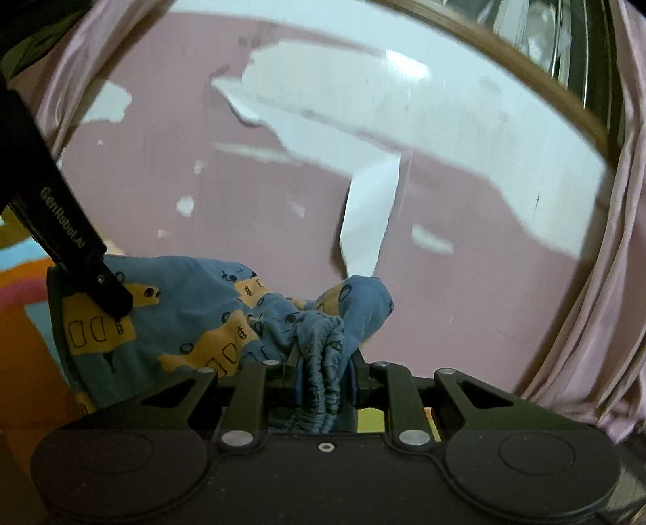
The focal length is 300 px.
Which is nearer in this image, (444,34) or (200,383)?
(200,383)

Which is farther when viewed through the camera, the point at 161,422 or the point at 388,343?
the point at 388,343

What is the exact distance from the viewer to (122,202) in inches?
14.88

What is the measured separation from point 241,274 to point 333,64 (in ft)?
1.070

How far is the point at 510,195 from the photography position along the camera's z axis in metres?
0.373

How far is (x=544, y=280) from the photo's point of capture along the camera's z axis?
0.390 meters

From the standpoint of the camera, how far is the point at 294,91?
356 mm

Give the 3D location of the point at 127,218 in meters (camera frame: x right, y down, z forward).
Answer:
(-0.304, -0.092, 0.381)

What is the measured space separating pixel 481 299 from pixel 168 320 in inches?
15.46

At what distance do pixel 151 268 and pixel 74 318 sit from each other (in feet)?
0.213

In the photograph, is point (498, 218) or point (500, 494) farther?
point (498, 218)

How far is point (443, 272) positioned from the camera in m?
0.390

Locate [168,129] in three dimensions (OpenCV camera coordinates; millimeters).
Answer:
(-235, -220, 363)

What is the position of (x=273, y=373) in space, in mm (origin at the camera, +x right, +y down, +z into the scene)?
(-18, 32, 97)

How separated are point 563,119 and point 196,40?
0.638 meters

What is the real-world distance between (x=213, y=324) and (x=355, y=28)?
0.451m

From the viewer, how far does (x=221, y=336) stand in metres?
0.171

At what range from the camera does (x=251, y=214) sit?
0.381 meters

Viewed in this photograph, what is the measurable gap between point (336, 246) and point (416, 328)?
0.158 meters

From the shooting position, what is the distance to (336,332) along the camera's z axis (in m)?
0.119

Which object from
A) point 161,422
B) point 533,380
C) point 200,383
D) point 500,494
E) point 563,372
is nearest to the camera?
point 500,494

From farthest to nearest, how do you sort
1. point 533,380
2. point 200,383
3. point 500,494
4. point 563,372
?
point 533,380 > point 563,372 > point 200,383 > point 500,494

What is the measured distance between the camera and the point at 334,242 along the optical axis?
0.385m
